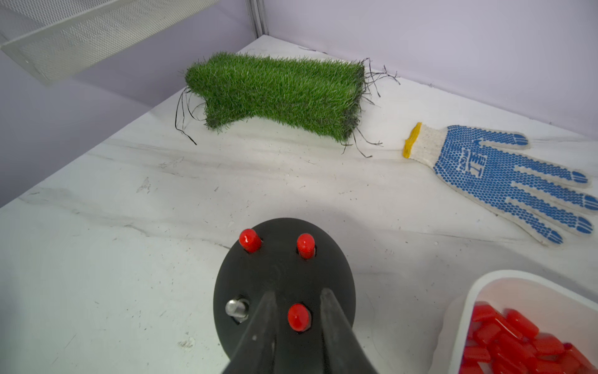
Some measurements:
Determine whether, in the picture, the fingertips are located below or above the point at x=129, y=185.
Below

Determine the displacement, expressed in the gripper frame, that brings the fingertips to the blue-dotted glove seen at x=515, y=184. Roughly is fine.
29 centimeters right, 4 centimeters down, 18 centimeters forward

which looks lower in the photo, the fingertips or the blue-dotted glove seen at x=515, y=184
The fingertips

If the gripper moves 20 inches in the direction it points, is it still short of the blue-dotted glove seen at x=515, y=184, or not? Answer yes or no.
No

